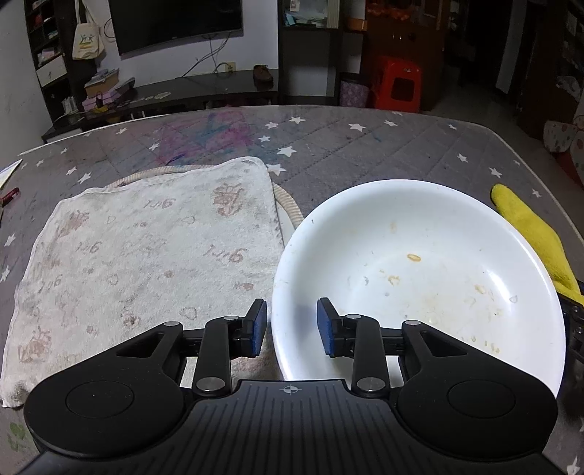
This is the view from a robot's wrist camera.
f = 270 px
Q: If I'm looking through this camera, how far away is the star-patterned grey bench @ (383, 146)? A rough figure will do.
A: about 13 inches
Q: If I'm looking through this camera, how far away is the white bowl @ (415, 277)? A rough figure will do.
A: about 8 inches
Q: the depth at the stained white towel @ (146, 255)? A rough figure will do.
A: about 9 inches
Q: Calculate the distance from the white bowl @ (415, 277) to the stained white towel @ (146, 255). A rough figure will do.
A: about 9 inches
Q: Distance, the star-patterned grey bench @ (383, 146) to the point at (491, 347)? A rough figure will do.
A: about 11 inches
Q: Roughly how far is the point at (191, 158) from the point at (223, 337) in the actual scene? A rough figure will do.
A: about 11 inches
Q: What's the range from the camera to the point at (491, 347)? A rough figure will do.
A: about 6 inches
